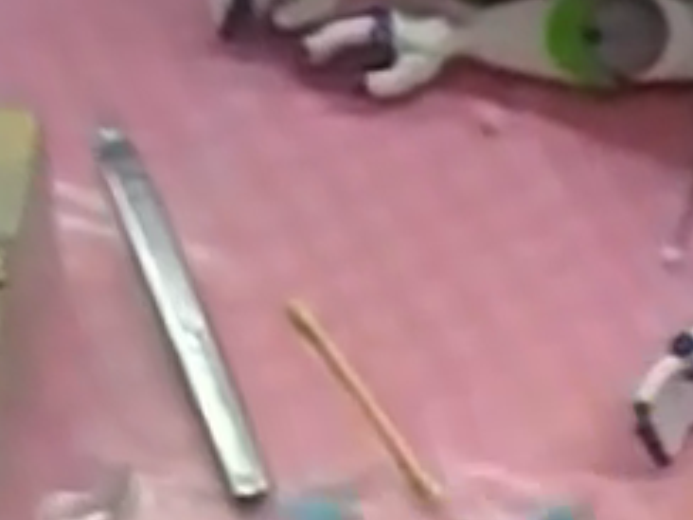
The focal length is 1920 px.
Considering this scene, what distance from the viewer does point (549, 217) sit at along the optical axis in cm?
53.0

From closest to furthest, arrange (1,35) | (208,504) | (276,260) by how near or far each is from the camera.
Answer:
(208,504) < (276,260) < (1,35)

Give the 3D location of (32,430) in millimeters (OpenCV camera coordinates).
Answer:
(-80, 44, 488)

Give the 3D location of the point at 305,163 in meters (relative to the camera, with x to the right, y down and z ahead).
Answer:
(-0.011, -0.027, 0.530)

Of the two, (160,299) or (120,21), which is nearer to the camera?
(160,299)

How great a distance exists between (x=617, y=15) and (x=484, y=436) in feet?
0.437

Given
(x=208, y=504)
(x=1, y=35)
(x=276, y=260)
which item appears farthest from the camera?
(x=1, y=35)

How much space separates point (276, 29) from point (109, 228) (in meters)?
0.081

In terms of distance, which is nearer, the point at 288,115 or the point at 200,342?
the point at 200,342

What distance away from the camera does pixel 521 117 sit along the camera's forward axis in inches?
21.67

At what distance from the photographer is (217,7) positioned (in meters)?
0.561

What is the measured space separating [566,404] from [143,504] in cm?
10.8

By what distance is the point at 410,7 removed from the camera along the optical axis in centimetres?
55.0

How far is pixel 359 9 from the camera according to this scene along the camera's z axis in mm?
544

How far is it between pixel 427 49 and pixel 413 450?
0.124 metres

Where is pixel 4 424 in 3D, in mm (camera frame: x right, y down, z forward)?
(-88, 42, 490)

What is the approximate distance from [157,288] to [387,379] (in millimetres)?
64

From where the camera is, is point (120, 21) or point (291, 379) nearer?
point (291, 379)

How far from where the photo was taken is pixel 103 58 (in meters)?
0.554

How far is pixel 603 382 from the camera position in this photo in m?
0.482

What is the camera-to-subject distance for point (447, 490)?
0.470 m

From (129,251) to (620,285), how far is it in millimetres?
132

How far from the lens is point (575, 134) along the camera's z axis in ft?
1.814
